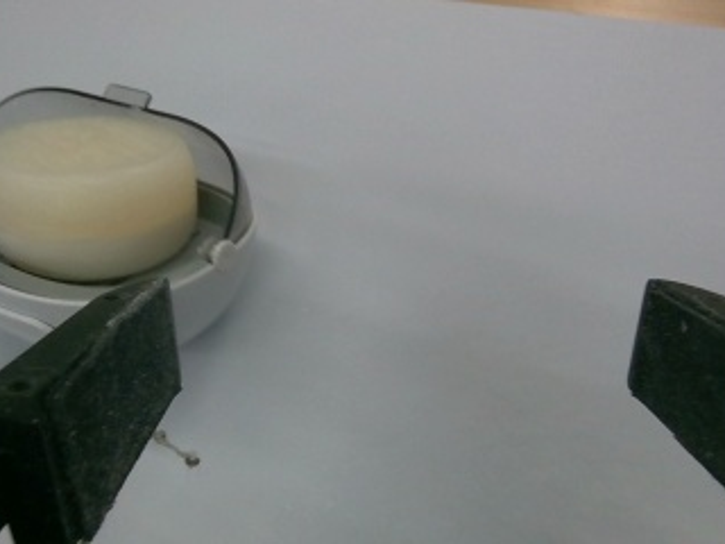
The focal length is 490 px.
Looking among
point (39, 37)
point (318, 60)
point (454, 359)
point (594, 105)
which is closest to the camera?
point (454, 359)

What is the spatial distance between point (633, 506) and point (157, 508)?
14.8cm

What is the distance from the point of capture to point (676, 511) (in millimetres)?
144

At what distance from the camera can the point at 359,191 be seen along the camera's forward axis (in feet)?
0.727

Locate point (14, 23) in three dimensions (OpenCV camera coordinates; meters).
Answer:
(-0.242, -0.173, 0.341)

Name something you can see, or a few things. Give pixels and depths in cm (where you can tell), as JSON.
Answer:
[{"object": "dish", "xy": [214, 293], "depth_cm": 16.1}, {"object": "soap bar", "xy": [84, 200]}]

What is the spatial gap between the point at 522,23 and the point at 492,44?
2.5cm

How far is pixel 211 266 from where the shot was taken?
0.156 meters

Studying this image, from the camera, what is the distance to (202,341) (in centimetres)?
19.0

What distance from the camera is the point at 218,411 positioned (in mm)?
175

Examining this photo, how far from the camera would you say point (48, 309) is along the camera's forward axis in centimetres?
14.9

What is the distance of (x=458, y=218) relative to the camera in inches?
8.16

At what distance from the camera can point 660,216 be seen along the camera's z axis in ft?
0.646

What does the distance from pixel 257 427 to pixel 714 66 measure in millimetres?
267

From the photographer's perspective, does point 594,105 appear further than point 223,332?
Yes

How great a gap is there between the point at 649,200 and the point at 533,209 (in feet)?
0.153

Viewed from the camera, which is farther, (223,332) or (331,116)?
(331,116)

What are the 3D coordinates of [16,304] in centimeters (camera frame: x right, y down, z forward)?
(-10.9, 1.0, 15.4)
